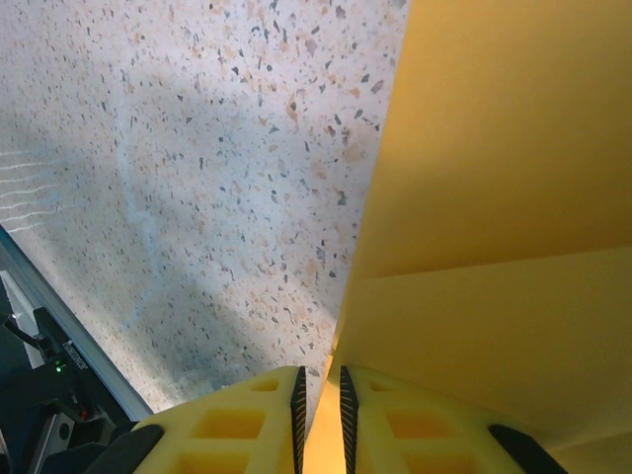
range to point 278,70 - 9 cm
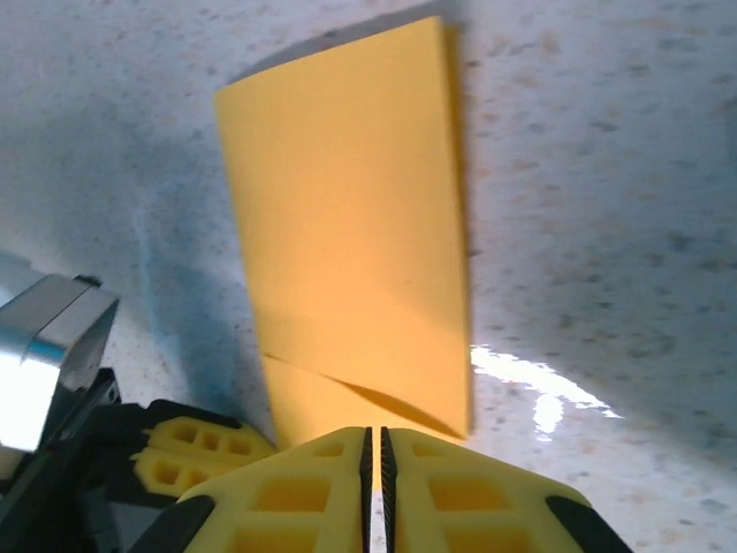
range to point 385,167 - 12 cm
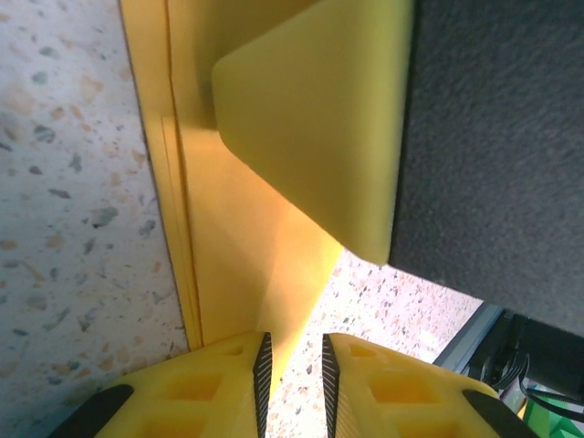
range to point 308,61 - 4 cm
